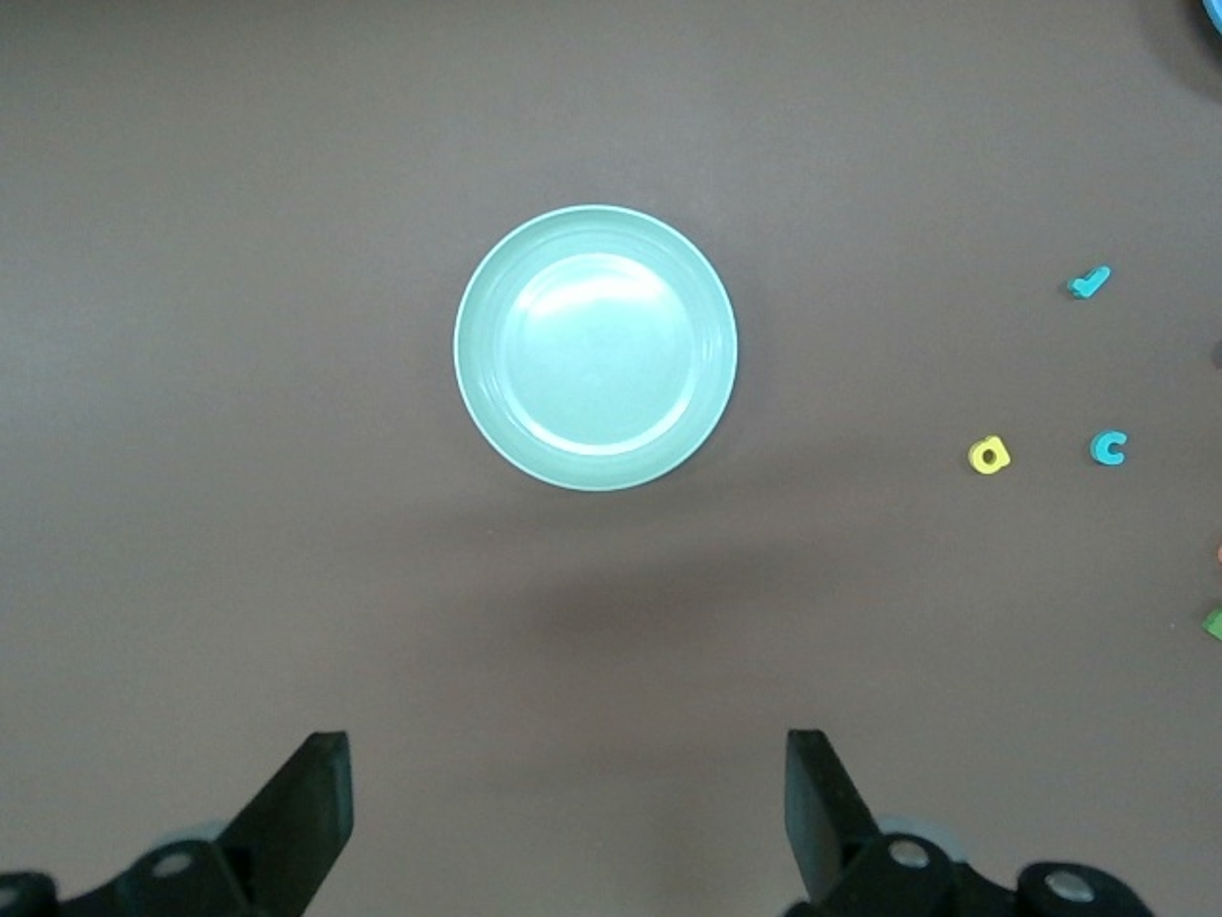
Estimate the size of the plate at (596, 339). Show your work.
True span ≈ 19.7 cm
Edges: (595, 205), (595, 490)
Span in pixels = 490 − 205 = 285 px
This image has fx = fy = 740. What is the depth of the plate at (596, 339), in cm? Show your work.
Distance from the camera = focal length × true span / span in pixels = 740 × 19.7 / 285 = 51.2 cm
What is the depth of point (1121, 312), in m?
0.526
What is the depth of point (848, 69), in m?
0.501
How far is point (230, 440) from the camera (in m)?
0.555
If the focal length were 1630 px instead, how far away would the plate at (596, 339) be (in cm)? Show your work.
Distance from the camera = focal length × true span / span in pixels = 1630 × 19.7 / 285 = 112.7 cm
